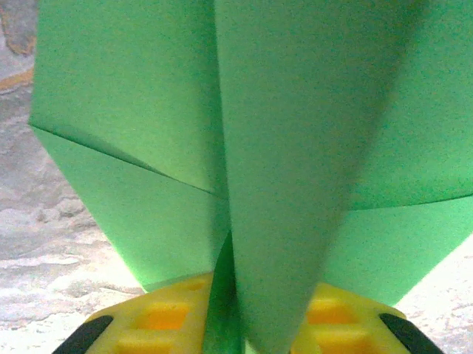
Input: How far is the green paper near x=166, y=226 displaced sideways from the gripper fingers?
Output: 2.2 cm to the left
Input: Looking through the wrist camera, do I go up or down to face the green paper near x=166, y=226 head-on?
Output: up
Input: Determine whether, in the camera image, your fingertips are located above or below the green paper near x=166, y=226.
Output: below
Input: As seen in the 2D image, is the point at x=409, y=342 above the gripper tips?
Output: no
